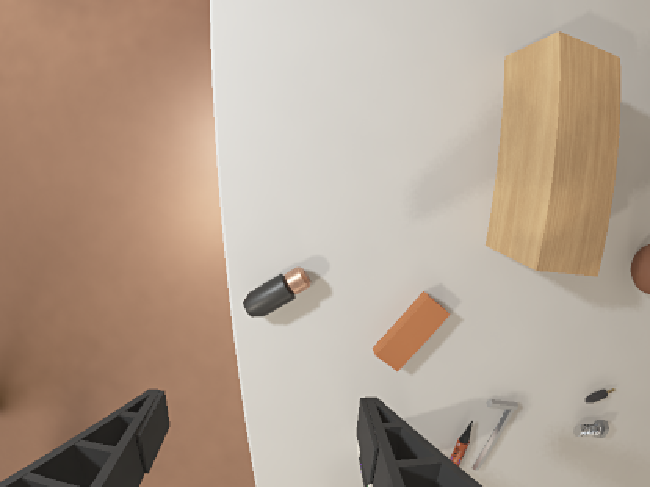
the plug at pixel [276, 293] z distance from camera (centimeters): 24.2
camera-to-bolt at pixel [594, 429] distance (centimeters): 30.0
sensor-to-hex key at pixel [497, 429] distance (centimeters): 29.5
distance point [121, 122] to the plug at pixel [276, 293] (centimeters): 112.6
